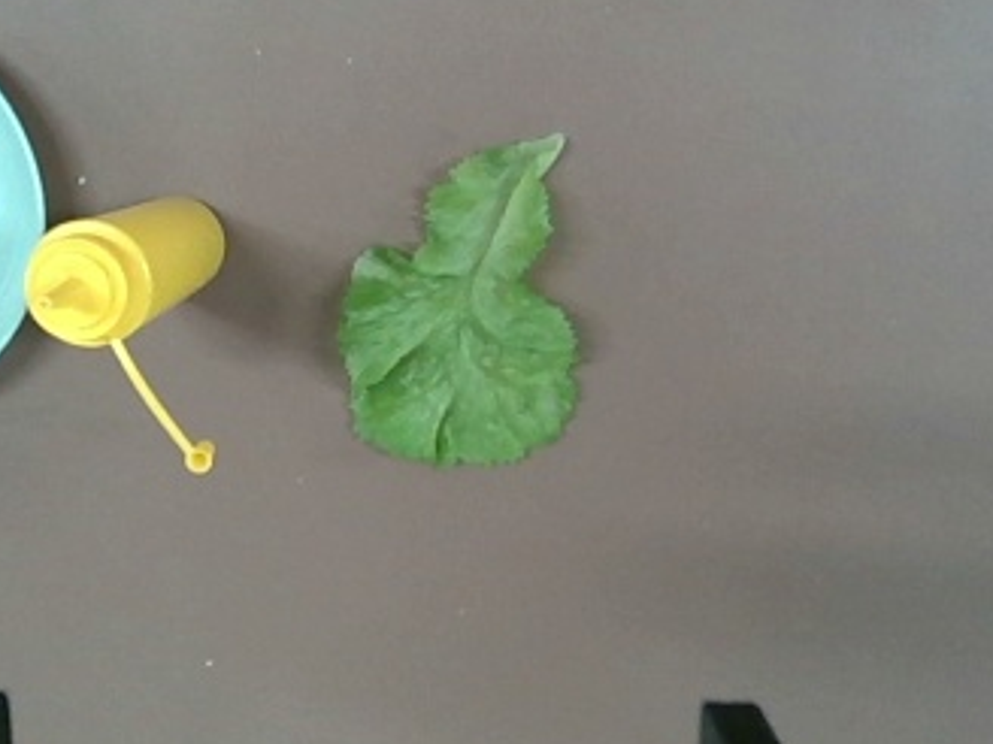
Question: After rotating the picture half a turn, is the green lettuce leaf at (458, 358) on the left or right of the yellow squeeze bottle at (104, 273)?
(A) right
(B) left
Answer: B

Question: In the camera image, which one lacks the other on its right side: the yellow squeeze bottle at (104, 273) or the green lettuce leaf at (458, 358)?
(A) the green lettuce leaf
(B) the yellow squeeze bottle
Answer: A

